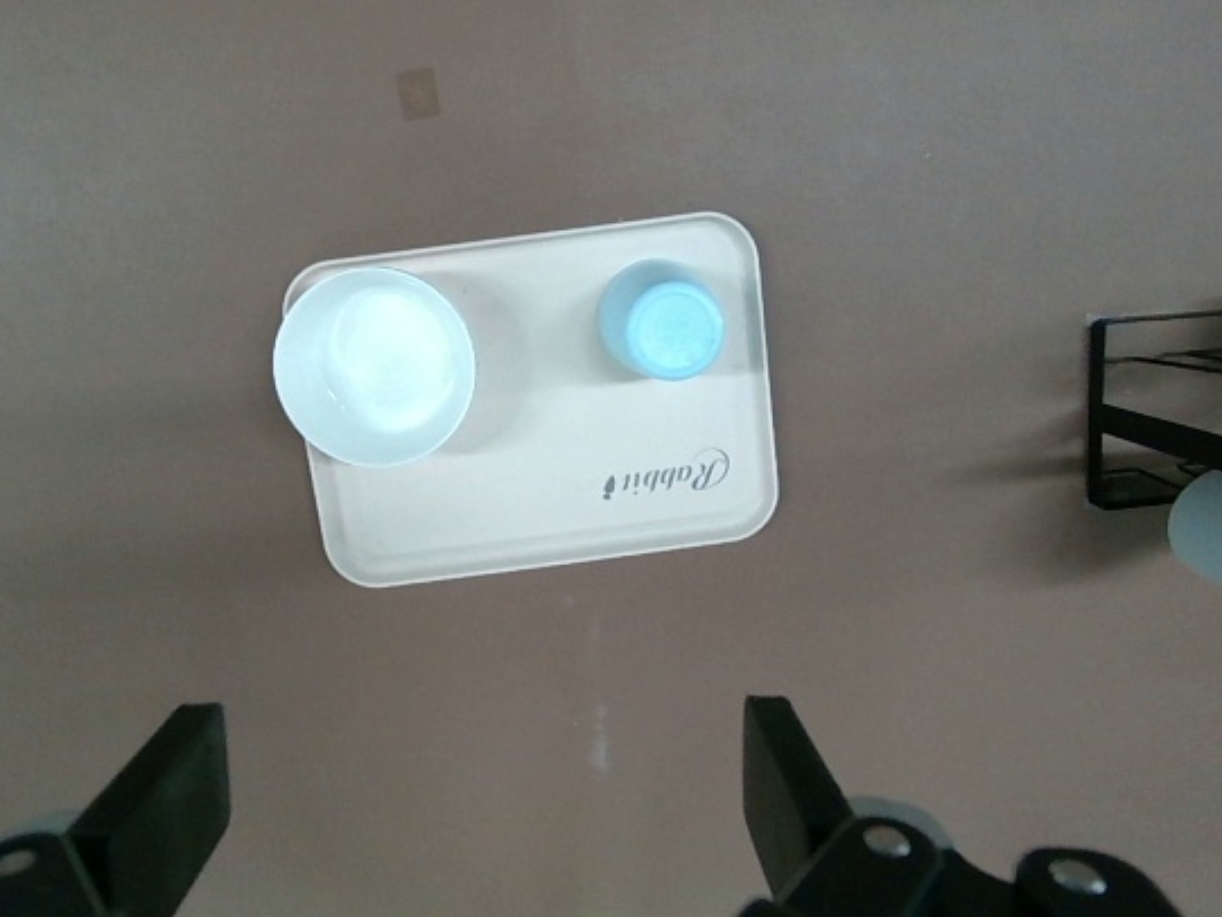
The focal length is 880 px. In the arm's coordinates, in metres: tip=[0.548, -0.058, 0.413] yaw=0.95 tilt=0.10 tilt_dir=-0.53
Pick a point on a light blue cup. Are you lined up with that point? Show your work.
Light blue cup: pixel (660, 324)
Going straight down, the gripper lands at: (523, 364)
Error right in the picture ≈ 0.077 m
Error up in the picture ≈ 0.034 m
Picture right, in the arm's axes = (cos(yaw), sin(yaw)) = (cos(0.95), sin(0.95)) = (0.582, 0.813)
Picture up, in the arm's axes = (-sin(yaw), cos(yaw)) = (-0.813, 0.582)
Move = error right × picture right + error up × picture up = 0.077 × (0.582, 0.813) + 0.034 × (-0.813, 0.582) = (0.017, 0.082) m
New position = tip + move = (0.548, -0.058) + (0.017, 0.082) = (0.565, 0.024) m
Distance to move = √(0.017² + 0.082²) = 0.084 m
Lined up (within 0.02 m)? 0.084 ≥ 0.02, so no
